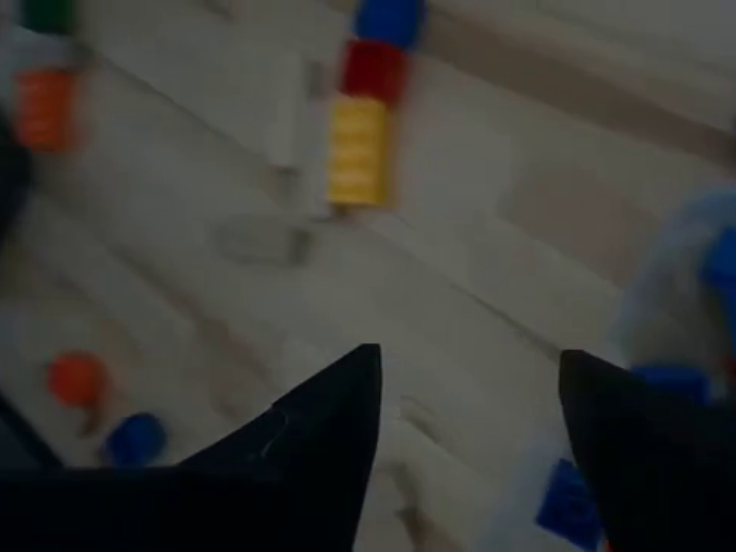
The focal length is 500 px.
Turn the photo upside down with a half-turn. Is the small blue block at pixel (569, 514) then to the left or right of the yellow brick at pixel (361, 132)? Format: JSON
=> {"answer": "left"}
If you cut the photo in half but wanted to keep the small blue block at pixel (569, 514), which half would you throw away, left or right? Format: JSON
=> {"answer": "left"}
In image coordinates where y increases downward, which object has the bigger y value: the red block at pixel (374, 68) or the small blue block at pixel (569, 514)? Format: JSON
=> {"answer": "the small blue block"}
